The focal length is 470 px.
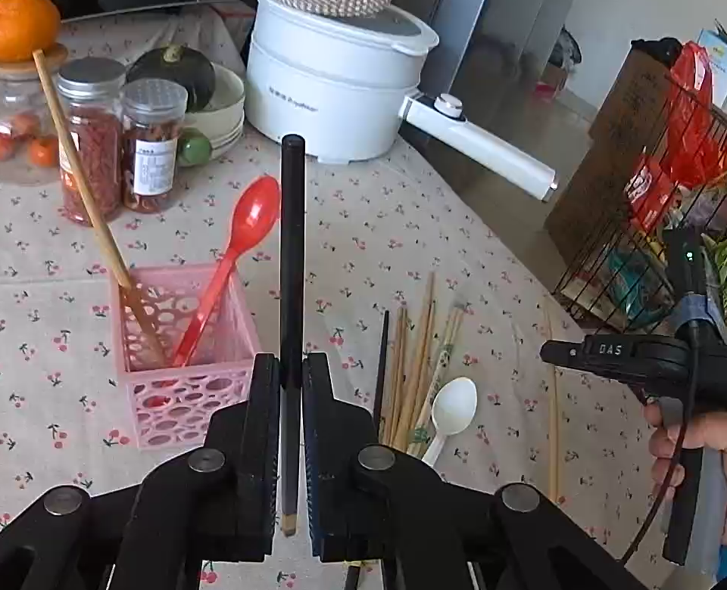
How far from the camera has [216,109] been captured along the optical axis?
0.464 meters

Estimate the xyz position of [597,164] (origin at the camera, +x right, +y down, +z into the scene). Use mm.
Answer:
(657, -336, 1128)

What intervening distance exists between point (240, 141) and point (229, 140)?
6.9cm

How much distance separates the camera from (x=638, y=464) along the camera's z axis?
0.387 meters

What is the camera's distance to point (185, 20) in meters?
0.603

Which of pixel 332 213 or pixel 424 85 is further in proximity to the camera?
pixel 424 85

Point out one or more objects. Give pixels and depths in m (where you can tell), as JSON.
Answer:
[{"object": "red spoon", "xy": [231, 255], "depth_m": 0.267}, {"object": "desk", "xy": [42, 315], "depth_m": 0.299}, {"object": "black chopstick", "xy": [291, 262], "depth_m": 0.136}, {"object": "pink basket", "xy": [185, 346], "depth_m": 0.266}, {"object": "long wooden chopstick", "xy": [83, 187]}]

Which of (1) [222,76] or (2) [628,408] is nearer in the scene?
(2) [628,408]

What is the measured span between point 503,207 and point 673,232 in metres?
1.125

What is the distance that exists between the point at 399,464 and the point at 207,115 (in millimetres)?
435

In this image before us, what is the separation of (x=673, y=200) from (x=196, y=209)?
1.794 ft

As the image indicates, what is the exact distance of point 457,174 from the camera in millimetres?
1134

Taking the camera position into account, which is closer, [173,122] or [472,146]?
[173,122]

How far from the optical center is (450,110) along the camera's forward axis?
1.727ft

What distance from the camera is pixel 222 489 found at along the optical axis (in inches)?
2.97

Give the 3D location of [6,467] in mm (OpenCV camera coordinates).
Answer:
(-223, 121, 220)

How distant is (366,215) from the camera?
20.70 inches

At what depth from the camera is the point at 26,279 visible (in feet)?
1.024
